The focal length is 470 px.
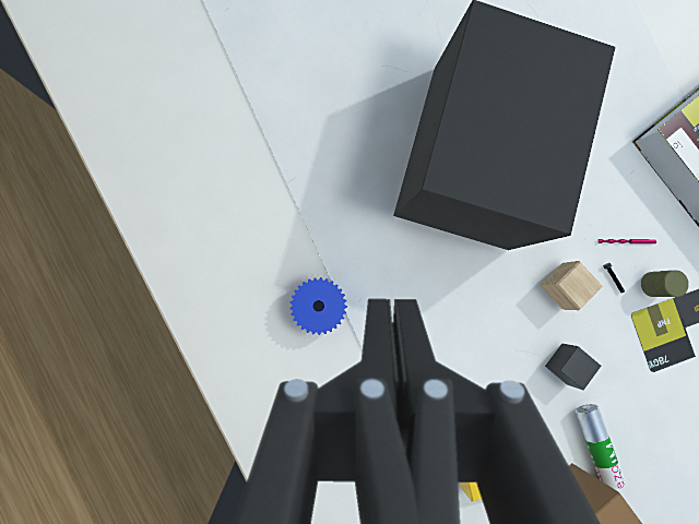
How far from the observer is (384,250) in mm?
396

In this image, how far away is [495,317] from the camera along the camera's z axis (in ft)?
1.312

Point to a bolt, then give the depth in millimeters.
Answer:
(614,277), 407 millimeters

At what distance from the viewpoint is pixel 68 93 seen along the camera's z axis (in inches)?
15.11

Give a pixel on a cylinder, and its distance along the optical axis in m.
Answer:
(665, 284), 0.386 m

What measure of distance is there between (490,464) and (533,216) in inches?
9.44

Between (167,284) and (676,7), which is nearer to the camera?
(167,284)

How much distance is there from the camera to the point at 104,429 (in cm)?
62.0

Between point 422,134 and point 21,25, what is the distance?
336mm

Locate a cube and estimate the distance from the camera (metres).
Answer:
[571,285], 0.378 metres

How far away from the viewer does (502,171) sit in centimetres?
30.7

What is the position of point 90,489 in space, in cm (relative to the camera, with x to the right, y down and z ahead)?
(-29.1, 25.5, 53.1)

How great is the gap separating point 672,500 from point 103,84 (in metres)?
0.589

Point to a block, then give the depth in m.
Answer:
(572,366), 0.377 m

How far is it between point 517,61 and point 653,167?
199 millimetres

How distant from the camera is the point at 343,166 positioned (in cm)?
39.8

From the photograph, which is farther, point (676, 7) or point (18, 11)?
point (676, 7)

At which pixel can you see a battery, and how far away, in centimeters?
[600, 445], 38.2 centimeters

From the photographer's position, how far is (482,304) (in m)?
0.400

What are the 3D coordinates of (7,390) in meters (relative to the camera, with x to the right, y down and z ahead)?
(-0.349, 0.131, 0.483)

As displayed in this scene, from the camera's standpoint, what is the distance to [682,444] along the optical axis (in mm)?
406

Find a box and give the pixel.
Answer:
[506,130]

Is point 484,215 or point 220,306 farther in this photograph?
point 220,306
